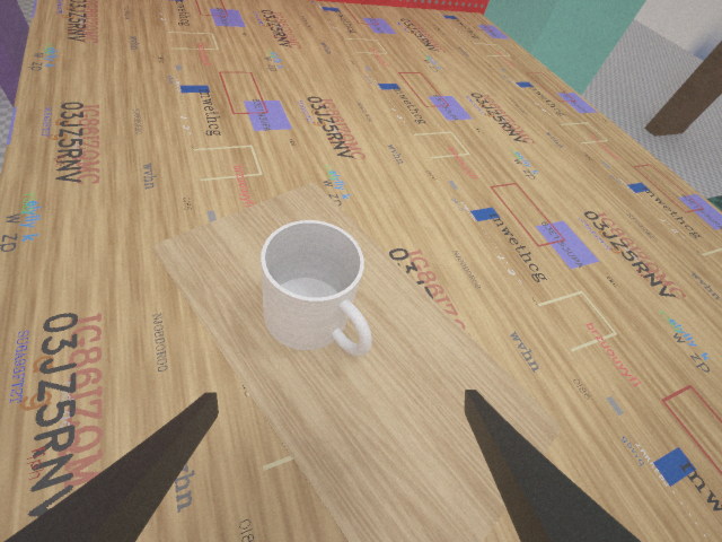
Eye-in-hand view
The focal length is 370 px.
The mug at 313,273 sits 0.369 m from the camera.
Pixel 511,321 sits 0.398 m from the camera.
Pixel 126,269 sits 0.349 m from the camera.
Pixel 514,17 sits 1.516 m from the camera.
